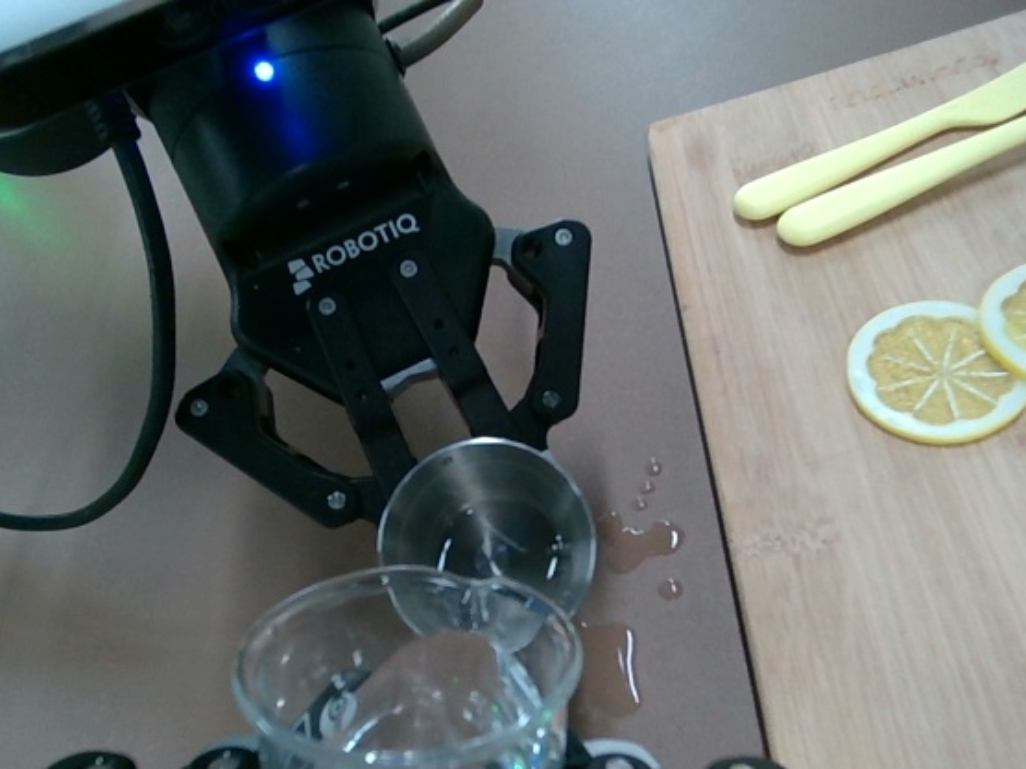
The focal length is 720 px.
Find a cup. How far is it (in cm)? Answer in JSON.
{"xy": [414, 736], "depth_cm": 12.5}
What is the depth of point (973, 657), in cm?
20.9
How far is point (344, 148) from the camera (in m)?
0.188
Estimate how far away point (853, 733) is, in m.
0.209
